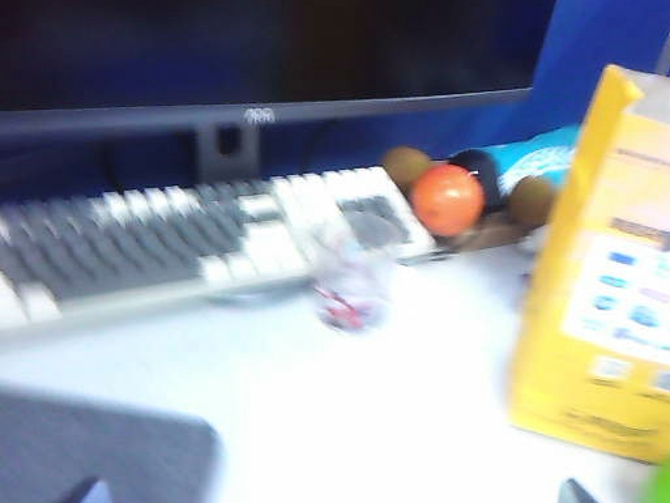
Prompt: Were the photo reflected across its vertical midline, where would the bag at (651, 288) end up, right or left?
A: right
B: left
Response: B

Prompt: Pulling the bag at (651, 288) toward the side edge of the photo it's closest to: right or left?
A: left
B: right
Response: B

